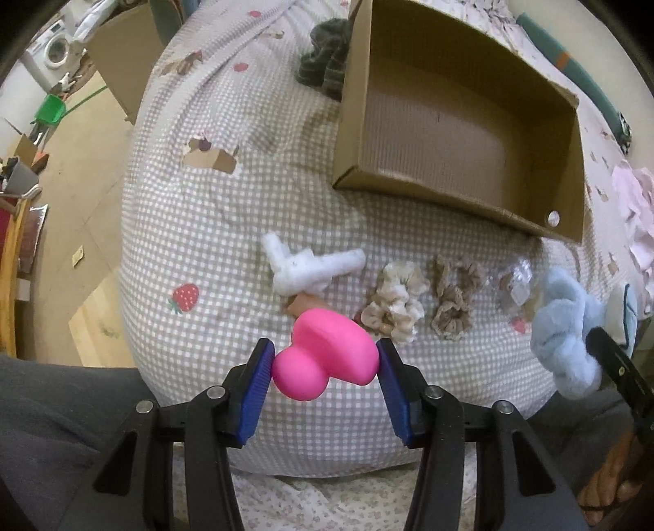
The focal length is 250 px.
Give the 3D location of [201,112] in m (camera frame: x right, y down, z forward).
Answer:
(-0.139, -0.188, 0.215)

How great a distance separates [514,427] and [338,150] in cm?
22.3

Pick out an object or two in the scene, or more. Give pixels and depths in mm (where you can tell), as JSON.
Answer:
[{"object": "clear plastic packet", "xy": [517, 286]}, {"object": "blue plush", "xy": [565, 326]}, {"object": "pink squishy toy", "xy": [324, 361], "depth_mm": 104}, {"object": "tan scrunchie", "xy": [454, 304], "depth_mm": 201}, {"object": "cream scrunchie", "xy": [396, 302], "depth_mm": 188}, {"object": "wooden floor", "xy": [82, 172]}]

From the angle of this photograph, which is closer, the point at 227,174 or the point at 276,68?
the point at 227,174

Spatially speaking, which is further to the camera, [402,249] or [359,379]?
[402,249]

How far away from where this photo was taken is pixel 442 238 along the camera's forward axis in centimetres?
21.5

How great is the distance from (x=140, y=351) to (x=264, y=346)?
0.149m

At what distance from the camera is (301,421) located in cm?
16.7

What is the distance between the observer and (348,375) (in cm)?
10.0

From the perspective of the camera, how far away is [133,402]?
0.156m

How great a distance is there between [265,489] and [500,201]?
0.443 m

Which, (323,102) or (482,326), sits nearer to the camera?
(482,326)

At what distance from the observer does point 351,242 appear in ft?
0.646

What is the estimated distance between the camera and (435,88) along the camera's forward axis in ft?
0.698

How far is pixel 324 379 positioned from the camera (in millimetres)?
107

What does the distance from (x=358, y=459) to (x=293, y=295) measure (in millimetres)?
154

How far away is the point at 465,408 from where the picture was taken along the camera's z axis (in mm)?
69

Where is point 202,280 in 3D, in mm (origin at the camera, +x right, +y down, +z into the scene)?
(-99, 2, 190)
